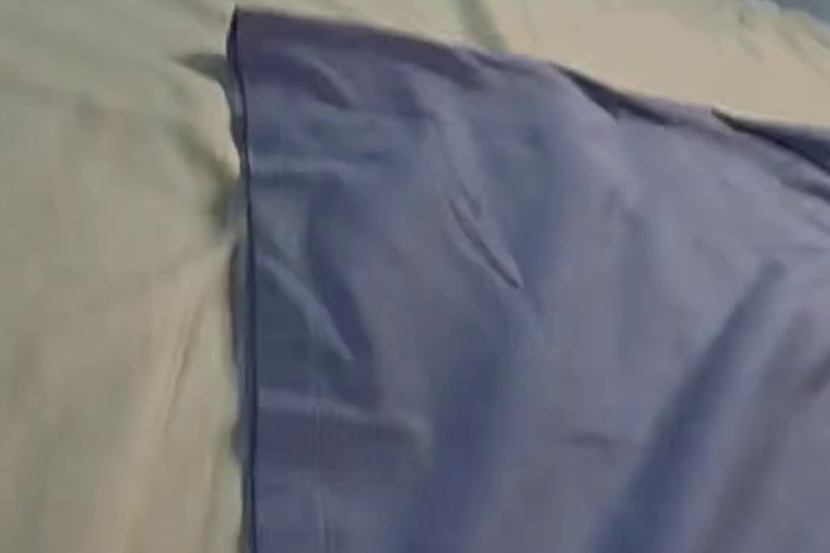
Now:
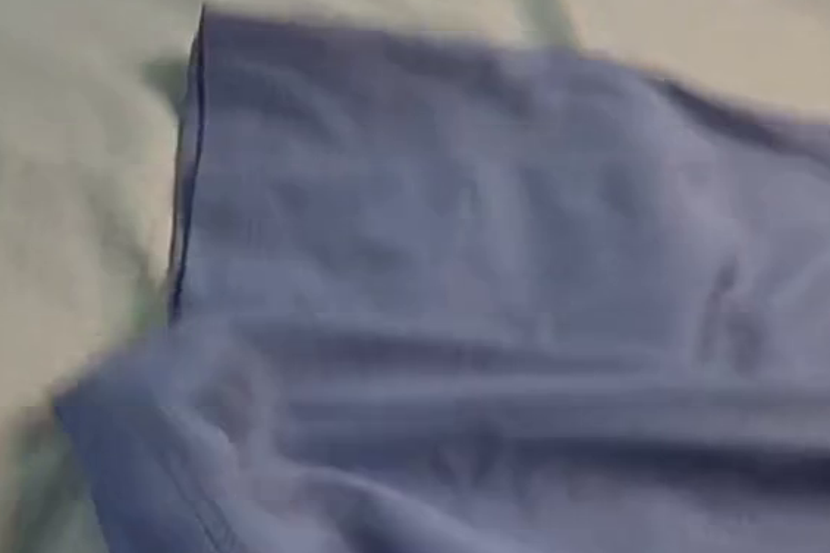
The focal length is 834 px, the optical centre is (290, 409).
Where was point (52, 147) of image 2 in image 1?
[127, 102]
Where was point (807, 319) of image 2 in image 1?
[677, 222]
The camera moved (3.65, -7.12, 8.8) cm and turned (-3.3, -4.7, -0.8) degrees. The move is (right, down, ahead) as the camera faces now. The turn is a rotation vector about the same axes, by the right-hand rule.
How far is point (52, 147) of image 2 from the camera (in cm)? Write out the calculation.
In image 1: (127, 102)
Lens distortion: too large to triangulate
Depth ≈ 25.8 cm
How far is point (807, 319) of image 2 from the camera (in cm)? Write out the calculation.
In image 1: (677, 222)
Lens distortion: too large to triangulate
Depth ≈ 23.3 cm
